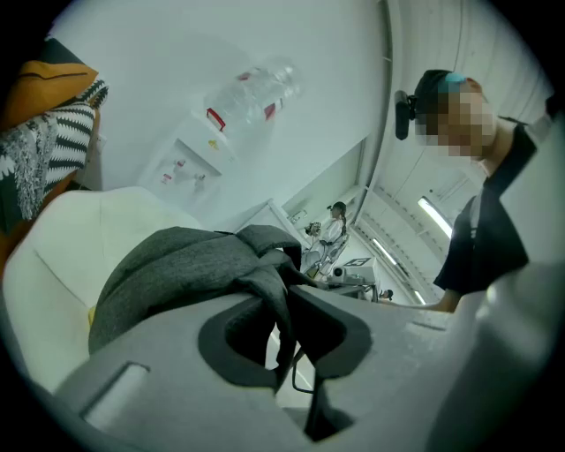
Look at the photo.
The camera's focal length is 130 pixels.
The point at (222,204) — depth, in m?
1.042
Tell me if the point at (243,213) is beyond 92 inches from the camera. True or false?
false
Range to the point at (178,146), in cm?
36.6
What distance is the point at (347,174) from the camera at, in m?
2.269
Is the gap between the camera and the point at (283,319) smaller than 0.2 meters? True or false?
true
